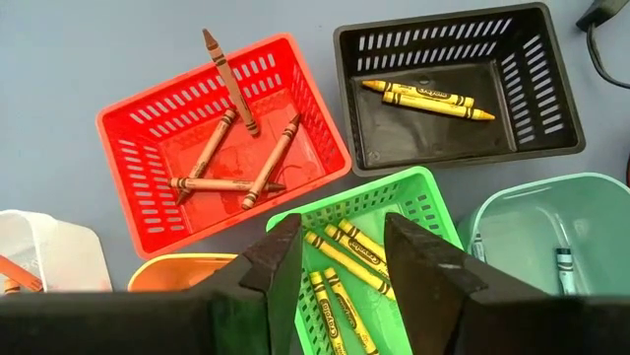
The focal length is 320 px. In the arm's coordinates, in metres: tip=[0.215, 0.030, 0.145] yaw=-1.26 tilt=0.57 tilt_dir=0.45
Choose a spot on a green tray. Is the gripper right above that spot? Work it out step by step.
Green tray: at (404, 192)
Spot straight below the gripper: (342, 237)
Gap right in the image: about 0.046 m
Gap up in the image: about 0.032 m
Image right, in the arm's axes = (cos(yaw), sin(yaw)) = (cos(-1.26), sin(-1.26)) = (0.306, -0.952)
Image up, in the arm's axes = (-sin(yaw), cos(yaw)) = (0.952, 0.306)
Move = gap right * image right + gap up * image up = 0.046 * (0.306, -0.952) + 0.032 * (0.952, 0.306) = (0.045, -0.034) m
Target = tip + move = (0.215, 0.030) + (0.045, -0.034) = (0.260, -0.004) m
Length of the move = sqrt(0.045^2 + (-0.034)^2) = 0.056 m
Lined up (within 0.02 m)? 0.056 >= 0.02, so no
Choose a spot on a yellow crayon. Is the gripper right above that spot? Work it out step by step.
Yellow crayon: at (384, 87)
Spot straight below the gripper: (342, 237)
Gap right in the image: about 0.037 m
Gap up in the image: about 0.122 m
Image right, in the arm's axes = (cos(yaw), sin(yaw)) = (cos(-1.26), sin(-1.26)) = (0.306, -0.952)
Image up, in the arm's axes = (-sin(yaw), cos(yaw)) = (0.952, 0.306)
Move = gap right * image right + gap up * image up = 0.037 * (0.306, -0.952) + 0.122 * (0.952, 0.306) = (0.127, 0.002) m
Target = tip + move = (0.215, 0.030) + (0.127, 0.002) = (0.342, 0.032) m
Length of the move = sqrt(0.127^2 + 0.002^2) = 0.127 m
Lined up (within 0.02 m)? 0.127 >= 0.02, so no
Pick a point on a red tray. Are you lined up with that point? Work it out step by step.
Red tray: at (156, 127)
Spot straight below the gripper: (342, 237)
Gap right in the image: about -0.149 m
Gap up in the image: about 0.087 m
Image right, in the arm's axes = (cos(yaw), sin(yaw)) = (cos(-1.26), sin(-1.26)) = (0.306, -0.952)
Image up, in the arm's axes = (-sin(yaw), cos(yaw)) = (0.952, 0.306)
Move = gap right * image right + gap up * image up = -0.149 * (0.306, -0.952) + 0.087 * (0.952, 0.306) = (0.037, 0.168) m
Target = tip + move = (0.215, 0.030) + (0.037, 0.168) = (0.252, 0.198) m
Length of the move = sqrt(0.037^2 + 0.168^2) = 0.172 m
Lined up (within 0.02 m)? 0.172 >= 0.02, so no
